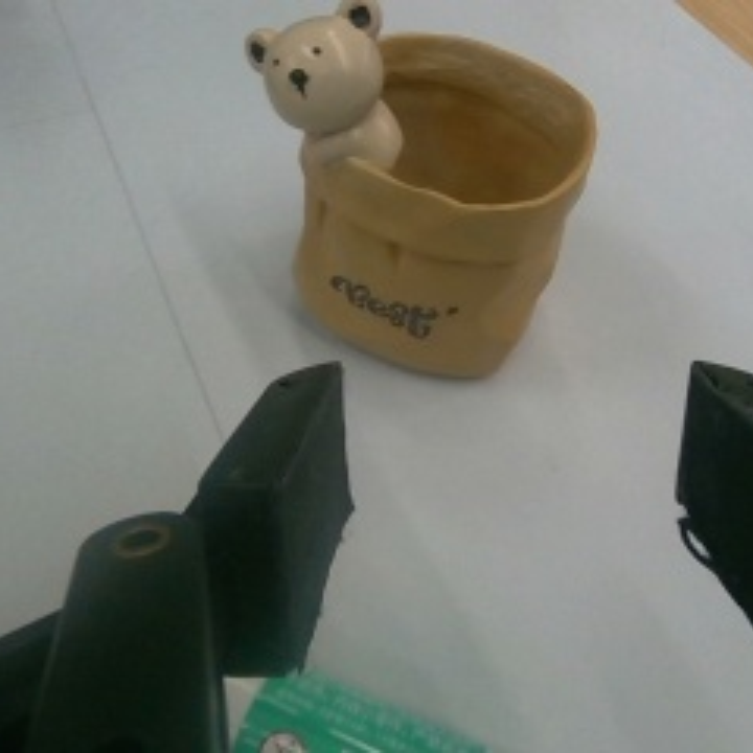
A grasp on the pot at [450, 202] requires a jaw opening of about 6 centimetres.
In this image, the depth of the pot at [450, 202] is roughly 16 centimetres.
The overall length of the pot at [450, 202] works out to 10 centimetres.
